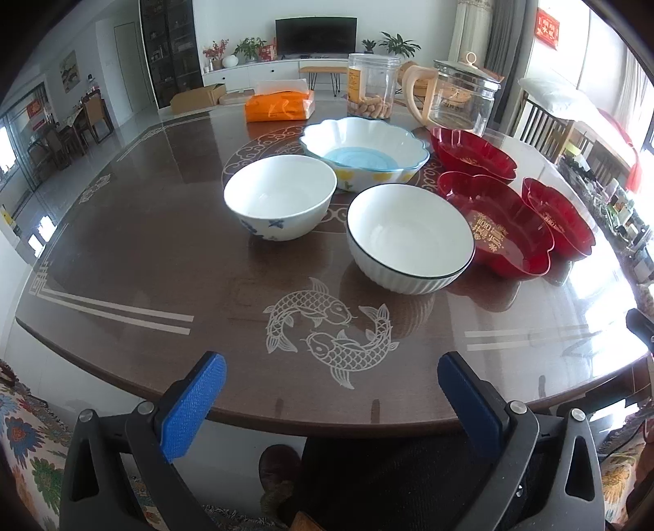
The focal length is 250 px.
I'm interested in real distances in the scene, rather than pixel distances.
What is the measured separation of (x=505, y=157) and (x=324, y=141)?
0.349 meters

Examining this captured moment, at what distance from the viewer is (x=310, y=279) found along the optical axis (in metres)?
0.236

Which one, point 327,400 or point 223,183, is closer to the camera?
point 327,400

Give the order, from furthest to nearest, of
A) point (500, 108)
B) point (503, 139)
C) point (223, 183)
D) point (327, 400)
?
1. point (500, 108)
2. point (503, 139)
3. point (223, 183)
4. point (327, 400)

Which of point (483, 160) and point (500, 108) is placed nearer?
point (483, 160)

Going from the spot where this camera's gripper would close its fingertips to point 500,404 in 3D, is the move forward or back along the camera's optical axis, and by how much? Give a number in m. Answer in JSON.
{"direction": "back", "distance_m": 0.067}

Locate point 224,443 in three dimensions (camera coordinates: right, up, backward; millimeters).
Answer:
(-309, -473, -571)

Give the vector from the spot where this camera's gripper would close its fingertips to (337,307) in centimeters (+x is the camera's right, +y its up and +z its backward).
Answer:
(0.6, 1.1, -8.9)

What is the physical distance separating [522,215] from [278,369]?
0.365 meters

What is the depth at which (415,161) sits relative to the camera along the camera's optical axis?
0.303m

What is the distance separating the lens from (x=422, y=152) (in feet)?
0.974

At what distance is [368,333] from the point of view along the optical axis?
0.207 metres

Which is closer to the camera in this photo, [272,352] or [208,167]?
[272,352]

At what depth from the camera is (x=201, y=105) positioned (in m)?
1.993

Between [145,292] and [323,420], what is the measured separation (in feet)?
0.739

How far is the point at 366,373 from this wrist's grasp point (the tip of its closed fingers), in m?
0.075

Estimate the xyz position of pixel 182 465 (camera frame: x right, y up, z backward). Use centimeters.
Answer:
(-45.4, -56.3, -51.1)

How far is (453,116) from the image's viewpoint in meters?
0.411

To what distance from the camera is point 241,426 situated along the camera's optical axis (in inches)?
6.77

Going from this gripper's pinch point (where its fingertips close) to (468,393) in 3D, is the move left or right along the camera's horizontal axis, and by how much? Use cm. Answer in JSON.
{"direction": "right", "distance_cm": 5.1}

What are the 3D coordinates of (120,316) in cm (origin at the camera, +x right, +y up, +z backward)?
(-23.2, -3.9, -20.4)

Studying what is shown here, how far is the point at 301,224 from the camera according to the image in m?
0.219

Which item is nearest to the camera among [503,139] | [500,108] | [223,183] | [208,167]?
[223,183]

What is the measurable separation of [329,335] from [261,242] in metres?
0.126

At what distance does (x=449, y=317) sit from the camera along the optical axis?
0.706 feet

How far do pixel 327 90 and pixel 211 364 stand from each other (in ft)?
9.539

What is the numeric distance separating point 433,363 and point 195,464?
0.759 m
